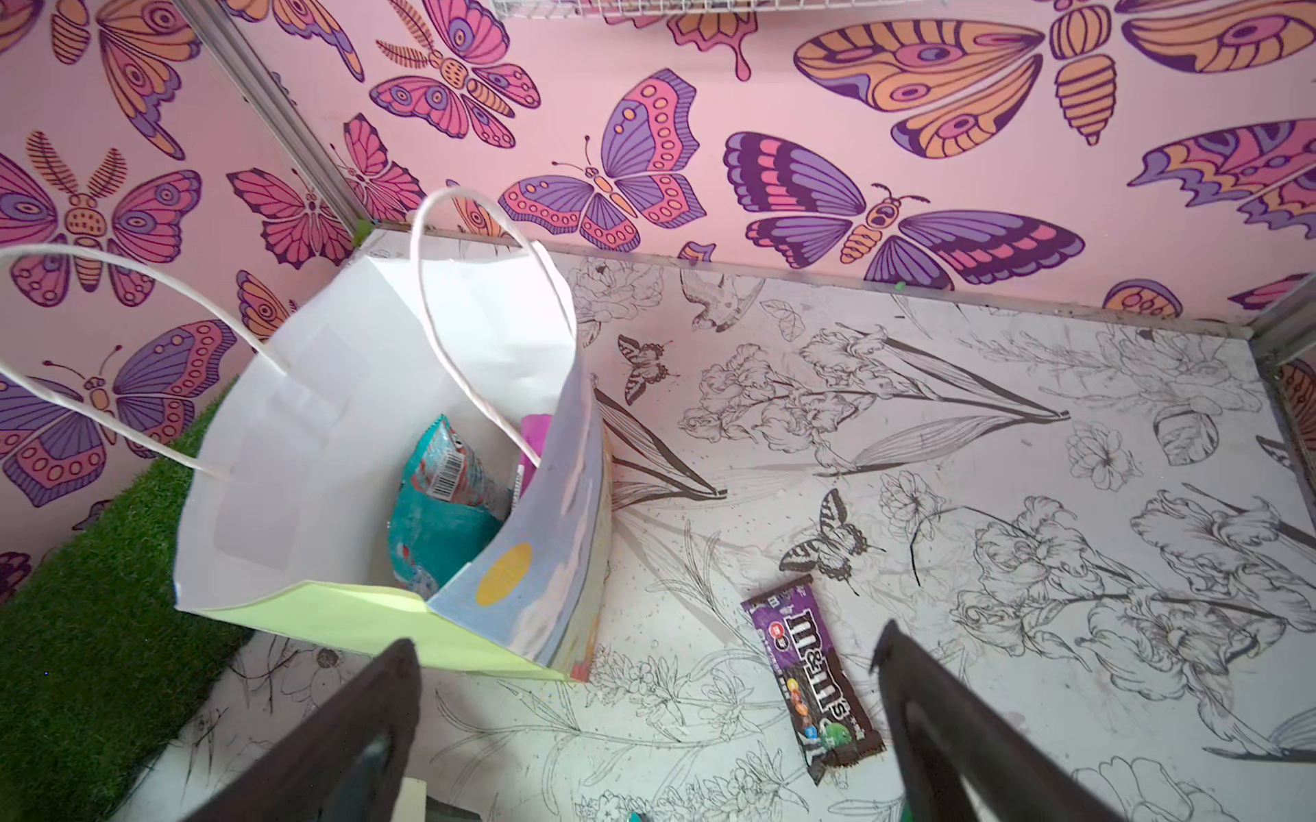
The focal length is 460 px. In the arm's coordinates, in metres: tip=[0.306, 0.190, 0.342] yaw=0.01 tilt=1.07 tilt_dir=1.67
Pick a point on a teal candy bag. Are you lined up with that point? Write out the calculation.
Teal candy bag: pixel (443, 513)
Spot straight below the gripper: (715, 724)
Error right in the image ~ -0.188 m
Error up in the image ~ 0.120 m
Image right, in the arm's axes = (cos(yaw), sin(yaw)) = (cos(0.01), sin(0.01)) = (1.000, 0.010)
Image up, in the arm's axes = (-sin(yaw), cos(yaw)) = (-0.010, 1.000)
Move = error right * image right + error up * image up = -0.188 * (1.000, 0.010) + 0.120 * (-0.010, 1.000) = (-0.189, 0.118) m
New position = tip + move = (0.306, 0.190) + (-0.189, 0.118) = (0.117, 0.308) m
Length of the move = sqrt((-0.189)**2 + 0.118**2) = 0.223 m
Lined up (within 0.02 m)? 0.223 >= 0.02, so no
